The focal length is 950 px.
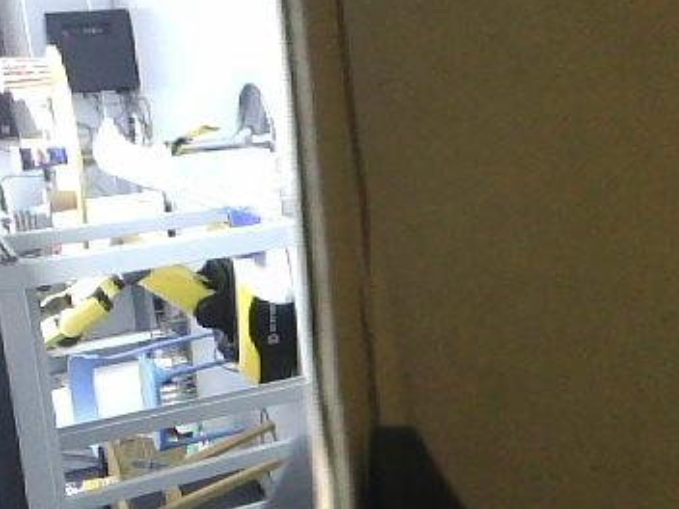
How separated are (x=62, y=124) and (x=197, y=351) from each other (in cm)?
112.8

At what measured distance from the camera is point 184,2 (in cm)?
443.1

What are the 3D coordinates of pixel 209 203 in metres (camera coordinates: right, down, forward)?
(-0.356, -0.140, 2.607)

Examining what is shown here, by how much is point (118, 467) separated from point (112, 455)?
47mm

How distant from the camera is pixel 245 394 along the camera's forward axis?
9.884 ft

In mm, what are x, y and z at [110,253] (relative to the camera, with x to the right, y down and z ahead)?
(-392, -2, 1641)

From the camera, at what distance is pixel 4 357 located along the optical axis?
1500mm

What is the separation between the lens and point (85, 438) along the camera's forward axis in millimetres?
2751

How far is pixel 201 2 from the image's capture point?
13.772ft

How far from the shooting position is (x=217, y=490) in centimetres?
314.3

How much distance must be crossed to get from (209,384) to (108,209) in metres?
0.999

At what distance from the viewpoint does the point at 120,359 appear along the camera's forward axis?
12.946ft

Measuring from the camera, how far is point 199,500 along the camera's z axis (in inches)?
123.51

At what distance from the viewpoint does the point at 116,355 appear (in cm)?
394.1

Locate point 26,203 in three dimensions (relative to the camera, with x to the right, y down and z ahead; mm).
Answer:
(-1215, -199, 3724)
